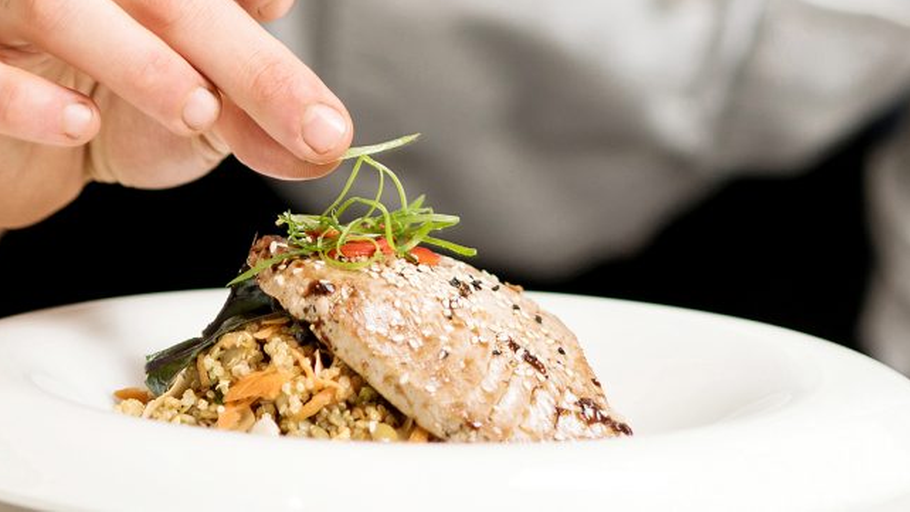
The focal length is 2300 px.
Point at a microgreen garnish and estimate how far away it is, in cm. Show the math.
Pixel: (363, 223)
Edges: (228, 282), (458, 216)
Apparent size = √((458 − 228)² + (282 − 216)²) = 239 px
Physical size ≈ 6.6 cm
Distance = focal length × physical size / apparent size = 2300 × 6.6 / 239 = 63.5 cm
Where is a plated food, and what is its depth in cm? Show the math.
Pixel: (377, 336)
Edges: (149, 358), (586, 358)
Apparent size = 586 − 149 = 437 px
Physical size ≈ 11.3 cm
Distance = focal length × physical size / apparent size = 2300 × 11.3 / 437 = 59.5 cm
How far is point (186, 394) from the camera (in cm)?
60.3
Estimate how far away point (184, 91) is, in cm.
58.7
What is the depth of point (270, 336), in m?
0.61
